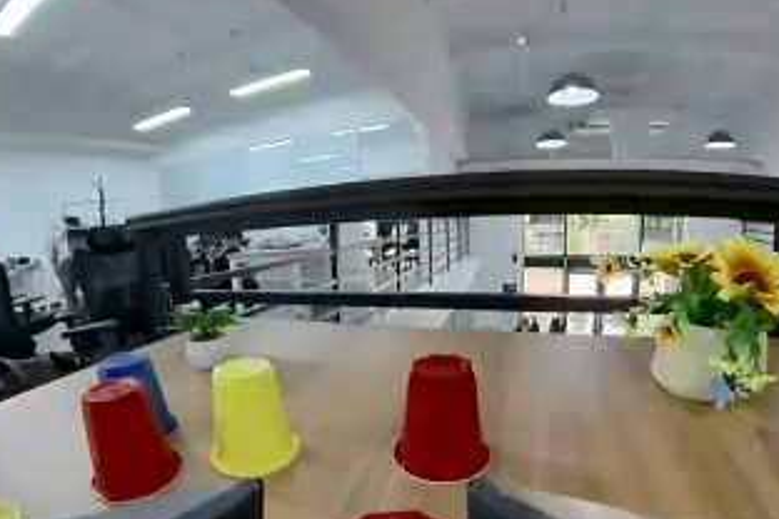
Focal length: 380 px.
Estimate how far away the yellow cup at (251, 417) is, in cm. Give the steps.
True size ~ 5.6 cm
Edges: (213, 417), (285, 417)
Apparent size = 285 - 213 = 72 px
Depth = focal length * true size / apparent size = 380 * 5.6 / 72 = 29.6 cm
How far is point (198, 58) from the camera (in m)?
4.35
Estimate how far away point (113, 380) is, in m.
0.26
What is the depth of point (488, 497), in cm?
8.1
